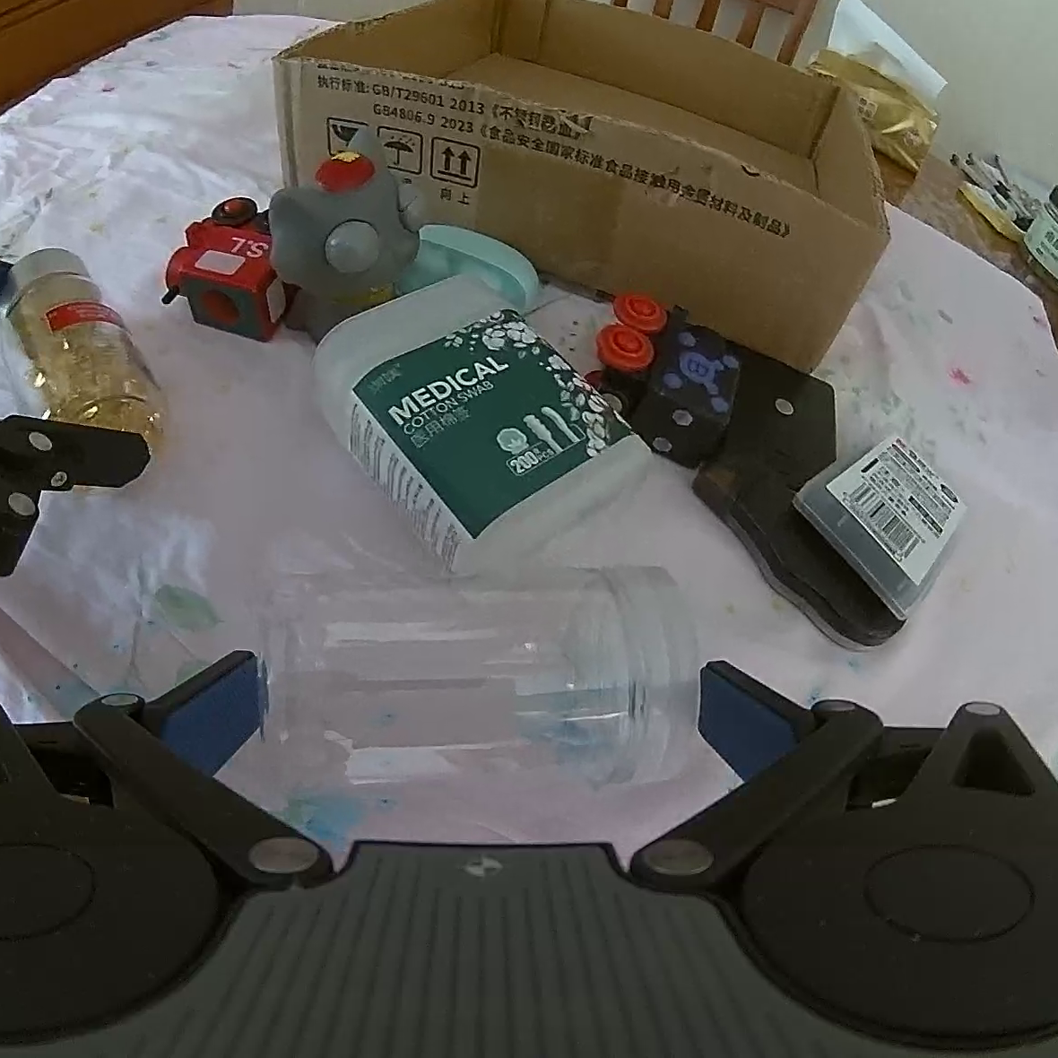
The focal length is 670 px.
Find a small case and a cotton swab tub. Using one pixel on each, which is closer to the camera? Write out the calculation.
Small case: pixel (876, 510), depth ≈ 19.2 cm
Cotton swab tub: pixel (470, 420), depth ≈ 16.8 cm
Compare the depths: 16.8 < 19.2
Closer: cotton swab tub
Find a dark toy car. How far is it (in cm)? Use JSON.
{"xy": [674, 377], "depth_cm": 20.6}
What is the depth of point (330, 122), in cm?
23.6
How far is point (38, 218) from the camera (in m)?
0.261
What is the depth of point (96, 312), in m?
0.179
